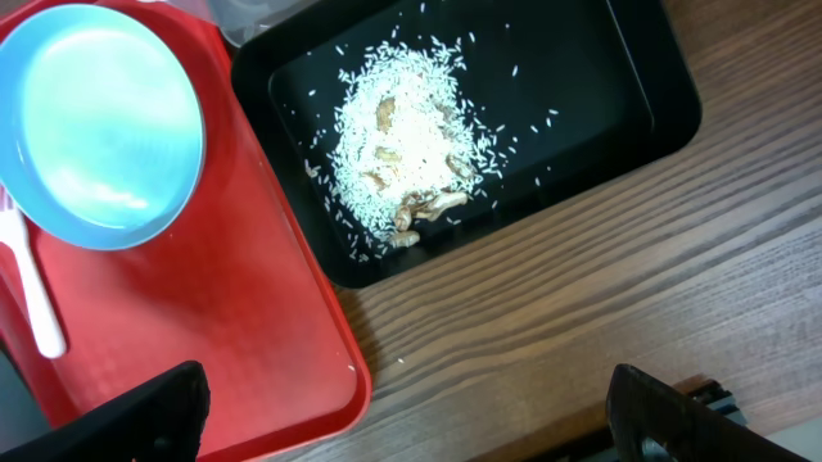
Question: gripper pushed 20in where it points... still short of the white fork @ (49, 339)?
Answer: No

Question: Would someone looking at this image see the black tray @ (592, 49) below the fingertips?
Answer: No

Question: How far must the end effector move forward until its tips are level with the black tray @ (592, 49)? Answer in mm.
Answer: 245mm

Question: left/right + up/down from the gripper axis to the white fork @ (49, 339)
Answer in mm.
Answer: Left 322mm; down 172mm

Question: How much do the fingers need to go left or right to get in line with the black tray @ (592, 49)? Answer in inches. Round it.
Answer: Right 5in

